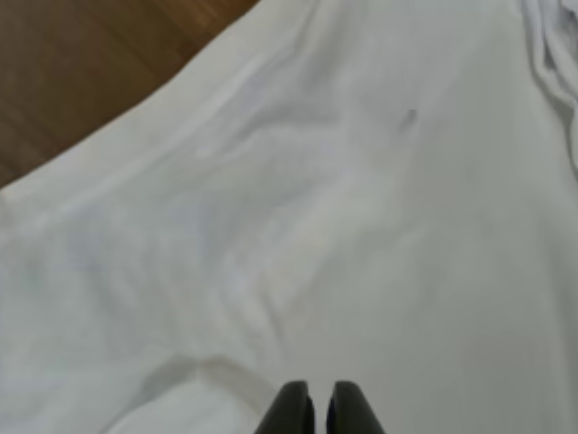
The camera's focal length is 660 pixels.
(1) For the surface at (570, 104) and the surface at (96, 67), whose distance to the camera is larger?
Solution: surface at (570, 104)
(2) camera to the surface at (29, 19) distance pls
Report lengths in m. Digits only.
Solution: 0.215
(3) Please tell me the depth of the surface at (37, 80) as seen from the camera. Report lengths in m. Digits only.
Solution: 0.214
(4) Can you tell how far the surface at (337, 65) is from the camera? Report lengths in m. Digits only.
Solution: 0.252
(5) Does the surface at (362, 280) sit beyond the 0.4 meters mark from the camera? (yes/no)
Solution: no
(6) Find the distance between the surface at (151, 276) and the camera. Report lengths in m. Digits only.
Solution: 0.218
